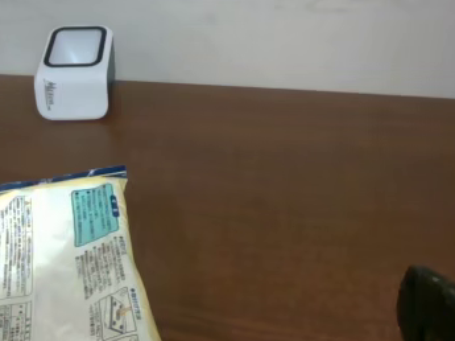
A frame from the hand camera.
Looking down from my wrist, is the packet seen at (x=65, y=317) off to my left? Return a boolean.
true

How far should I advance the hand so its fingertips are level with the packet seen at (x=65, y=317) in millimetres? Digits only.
112

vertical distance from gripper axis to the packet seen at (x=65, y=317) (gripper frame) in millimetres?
down: 136

